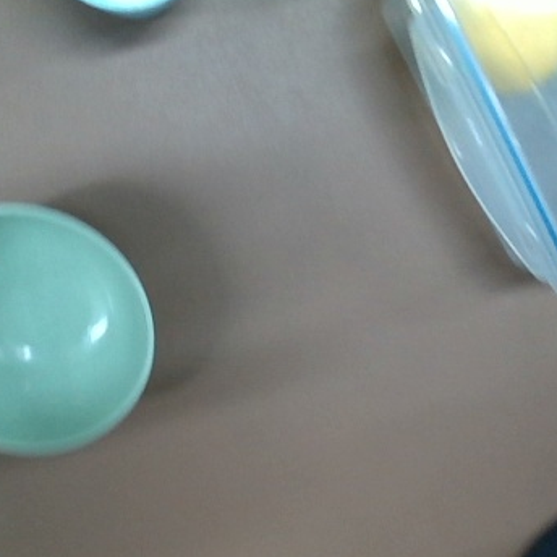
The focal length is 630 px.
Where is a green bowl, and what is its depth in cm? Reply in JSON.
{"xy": [23, 331], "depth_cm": 37.5}
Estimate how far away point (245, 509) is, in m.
0.44
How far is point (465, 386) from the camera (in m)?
0.43
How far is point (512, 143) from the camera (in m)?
0.30
